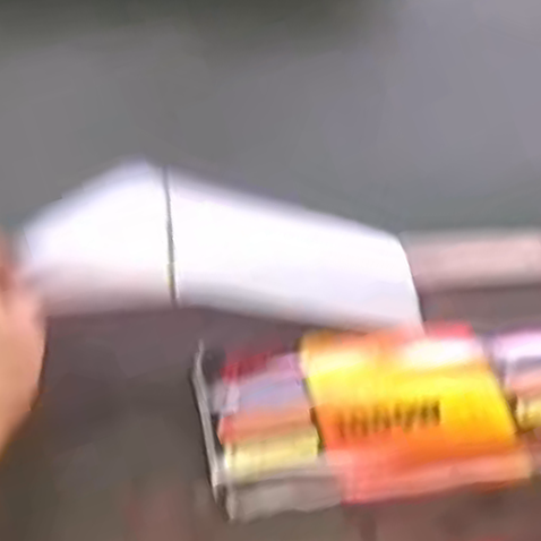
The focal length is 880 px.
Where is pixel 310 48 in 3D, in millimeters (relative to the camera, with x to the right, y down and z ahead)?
(52, -287, 1124)

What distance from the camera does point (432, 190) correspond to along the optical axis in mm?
1165

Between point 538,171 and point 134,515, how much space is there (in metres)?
0.79

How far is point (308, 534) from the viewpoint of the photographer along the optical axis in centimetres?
46.8

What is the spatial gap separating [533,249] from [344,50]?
1.898ft

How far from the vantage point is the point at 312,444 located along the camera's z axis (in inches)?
19.06

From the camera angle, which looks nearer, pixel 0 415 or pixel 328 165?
pixel 0 415

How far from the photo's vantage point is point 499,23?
1.02 metres

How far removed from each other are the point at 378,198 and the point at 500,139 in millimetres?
188

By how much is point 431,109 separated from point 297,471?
740 mm

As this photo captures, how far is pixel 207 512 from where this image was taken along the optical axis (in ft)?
1.55

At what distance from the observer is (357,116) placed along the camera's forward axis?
1159 mm

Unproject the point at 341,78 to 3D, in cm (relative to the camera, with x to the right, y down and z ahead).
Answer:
(9.2, -25.0, 113.6)

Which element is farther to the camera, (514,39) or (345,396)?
(514,39)

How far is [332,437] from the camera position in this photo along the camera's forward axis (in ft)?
1.60

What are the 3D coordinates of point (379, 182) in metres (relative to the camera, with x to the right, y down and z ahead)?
(0.149, -0.120, 1.190)

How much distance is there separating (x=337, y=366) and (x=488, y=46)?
659 mm

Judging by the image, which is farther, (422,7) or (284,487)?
(422,7)

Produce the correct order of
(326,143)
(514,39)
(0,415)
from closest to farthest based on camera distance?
(0,415), (514,39), (326,143)

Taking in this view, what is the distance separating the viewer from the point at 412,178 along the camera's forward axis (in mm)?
1170

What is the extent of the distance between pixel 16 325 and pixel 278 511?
168 millimetres

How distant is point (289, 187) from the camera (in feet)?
4.03

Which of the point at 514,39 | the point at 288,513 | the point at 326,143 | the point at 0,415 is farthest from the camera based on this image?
the point at 326,143
